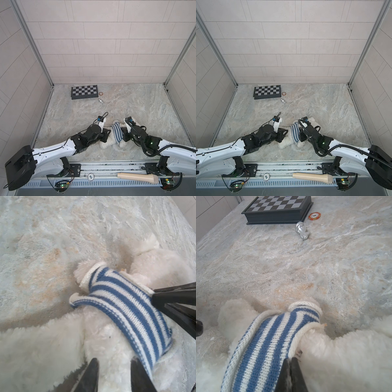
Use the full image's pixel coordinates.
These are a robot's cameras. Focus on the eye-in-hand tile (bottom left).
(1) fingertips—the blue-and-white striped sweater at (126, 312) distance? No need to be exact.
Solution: 6 cm.
